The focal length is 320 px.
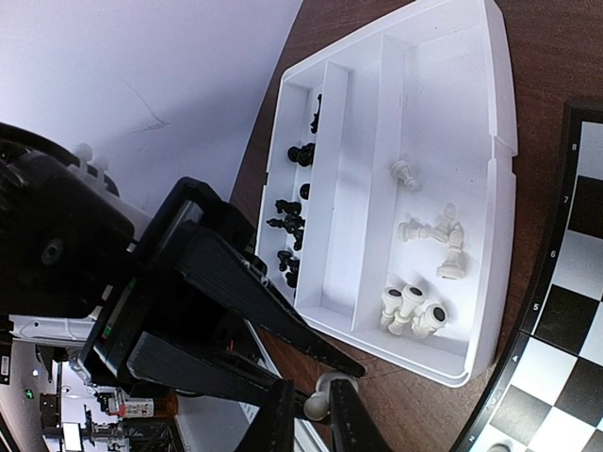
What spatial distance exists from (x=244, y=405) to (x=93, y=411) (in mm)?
3193

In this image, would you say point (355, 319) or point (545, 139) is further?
point (355, 319)

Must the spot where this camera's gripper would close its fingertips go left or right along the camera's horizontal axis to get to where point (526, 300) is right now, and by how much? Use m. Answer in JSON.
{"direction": "right", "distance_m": 0.127}

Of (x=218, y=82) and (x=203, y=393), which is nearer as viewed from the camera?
(x=203, y=393)

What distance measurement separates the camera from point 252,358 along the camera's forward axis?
1.367ft

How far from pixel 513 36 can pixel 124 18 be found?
1.727 feet

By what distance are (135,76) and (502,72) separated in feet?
1.67

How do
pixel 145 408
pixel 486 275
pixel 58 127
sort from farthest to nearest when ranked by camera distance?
pixel 145 408 → pixel 58 127 → pixel 486 275

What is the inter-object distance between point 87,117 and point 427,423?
0.61 m

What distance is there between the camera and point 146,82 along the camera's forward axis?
0.45 metres

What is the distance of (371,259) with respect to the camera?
0.808 ft

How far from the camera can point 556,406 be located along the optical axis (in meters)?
0.12

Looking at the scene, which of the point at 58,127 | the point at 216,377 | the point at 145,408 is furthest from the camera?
the point at 145,408

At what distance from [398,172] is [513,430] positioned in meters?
0.21

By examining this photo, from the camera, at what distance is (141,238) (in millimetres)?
124

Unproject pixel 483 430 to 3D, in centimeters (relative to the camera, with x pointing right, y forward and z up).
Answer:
(11.3, 15.3, -13.3)

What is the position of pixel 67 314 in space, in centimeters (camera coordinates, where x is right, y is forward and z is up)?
(-6.8, 7.1, -2.6)

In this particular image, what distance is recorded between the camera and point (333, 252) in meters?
0.32

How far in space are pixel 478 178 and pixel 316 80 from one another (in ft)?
0.78

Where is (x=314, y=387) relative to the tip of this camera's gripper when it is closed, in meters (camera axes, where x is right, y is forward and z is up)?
(0.007, 0.224, -0.123)

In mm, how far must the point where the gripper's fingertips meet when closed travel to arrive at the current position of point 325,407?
11

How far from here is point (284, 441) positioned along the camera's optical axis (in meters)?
0.06

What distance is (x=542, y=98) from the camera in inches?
6.47

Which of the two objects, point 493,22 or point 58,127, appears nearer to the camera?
point 493,22

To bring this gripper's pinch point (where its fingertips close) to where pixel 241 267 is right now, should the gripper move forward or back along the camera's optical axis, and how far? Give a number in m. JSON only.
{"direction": "forward", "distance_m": 0.022}

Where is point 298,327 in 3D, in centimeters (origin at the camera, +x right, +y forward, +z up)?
(-0.3, 10.9, -3.7)

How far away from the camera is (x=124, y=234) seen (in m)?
0.08
